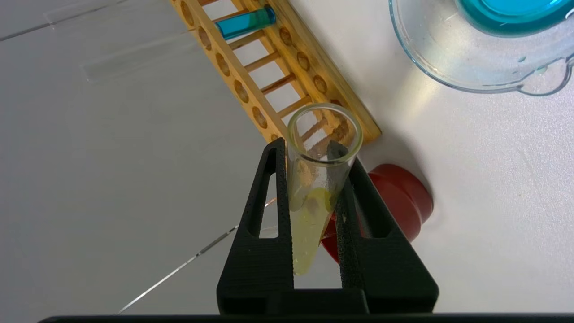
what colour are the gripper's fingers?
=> the gripper's fingers are black.
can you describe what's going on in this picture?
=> a black gripper is holding a clear tube with some pale yellow stuff in it over a light grey surface. behind it there's a wooden rack with a blue item in it, and a round red object sits partly hidden by the gripper. a clear container with something bright blue inside is at the top right.
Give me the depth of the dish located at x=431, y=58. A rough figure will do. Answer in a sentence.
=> Along the camera's viewing axis, the dish located at x=431, y=58 is 16 cm out.
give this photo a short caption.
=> robot gripper holding a tube near a wooden rack
